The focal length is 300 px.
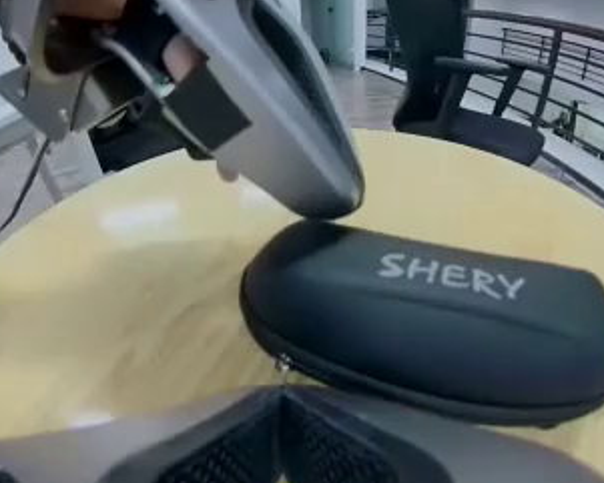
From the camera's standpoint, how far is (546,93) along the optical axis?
179.2 cm

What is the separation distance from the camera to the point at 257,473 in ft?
0.29

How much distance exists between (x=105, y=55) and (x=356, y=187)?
0.10 meters

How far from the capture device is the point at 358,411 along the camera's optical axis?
0.280 ft

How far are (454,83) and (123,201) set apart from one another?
1.02m

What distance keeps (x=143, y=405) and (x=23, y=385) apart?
72 mm

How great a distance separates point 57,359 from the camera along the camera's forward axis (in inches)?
4.89

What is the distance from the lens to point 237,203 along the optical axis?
22.4cm

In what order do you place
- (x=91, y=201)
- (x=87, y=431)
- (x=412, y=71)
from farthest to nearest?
(x=412, y=71) > (x=91, y=201) > (x=87, y=431)

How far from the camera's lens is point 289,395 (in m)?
0.10

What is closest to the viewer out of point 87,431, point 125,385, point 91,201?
point 87,431

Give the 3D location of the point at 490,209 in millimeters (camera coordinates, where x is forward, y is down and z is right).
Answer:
(228, -26, 155)

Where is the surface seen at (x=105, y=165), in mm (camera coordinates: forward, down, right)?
(895, -262, -670)

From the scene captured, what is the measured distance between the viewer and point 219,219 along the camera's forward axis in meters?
0.21

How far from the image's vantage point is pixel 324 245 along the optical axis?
0.12 meters

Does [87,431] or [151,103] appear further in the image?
[151,103]

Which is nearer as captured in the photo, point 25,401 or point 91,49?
point 91,49

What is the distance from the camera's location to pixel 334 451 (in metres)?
0.08

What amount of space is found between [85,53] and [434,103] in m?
1.29

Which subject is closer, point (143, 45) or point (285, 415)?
point (143, 45)

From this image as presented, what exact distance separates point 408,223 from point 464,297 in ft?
0.37

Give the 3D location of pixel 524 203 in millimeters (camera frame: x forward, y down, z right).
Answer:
(232, -32, 193)

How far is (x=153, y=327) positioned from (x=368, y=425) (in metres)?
0.12
